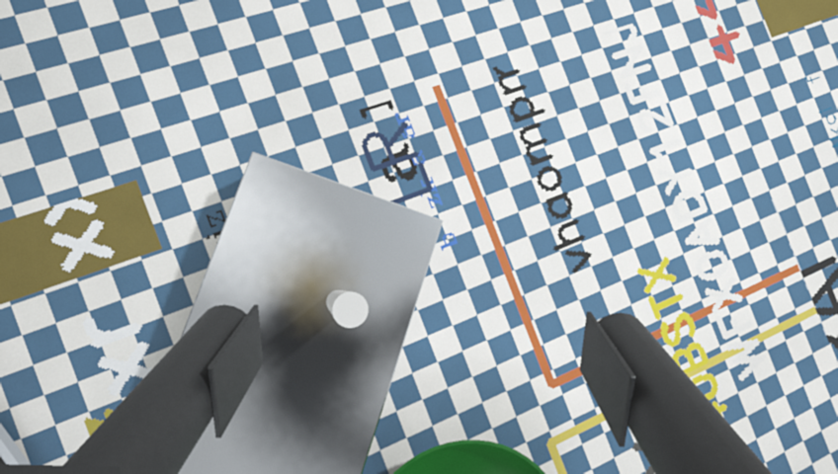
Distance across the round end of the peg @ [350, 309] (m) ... 0.008 meters
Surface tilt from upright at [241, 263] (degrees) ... 90 degrees
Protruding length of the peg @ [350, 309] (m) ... 0.063 meters
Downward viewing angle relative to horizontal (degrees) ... 78 degrees
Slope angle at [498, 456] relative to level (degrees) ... 47 degrees
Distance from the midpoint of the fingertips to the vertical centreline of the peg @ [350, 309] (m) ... 0.013 meters
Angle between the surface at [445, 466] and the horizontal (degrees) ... 36 degrees
